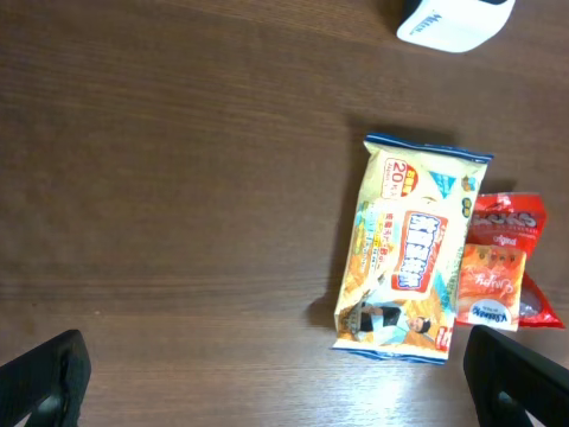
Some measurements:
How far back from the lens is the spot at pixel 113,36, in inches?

13.1 in

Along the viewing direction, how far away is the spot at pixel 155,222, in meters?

0.353 m

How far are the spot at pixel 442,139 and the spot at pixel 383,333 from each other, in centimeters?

21.9 cm

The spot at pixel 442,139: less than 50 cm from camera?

yes

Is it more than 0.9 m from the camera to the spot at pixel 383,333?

no

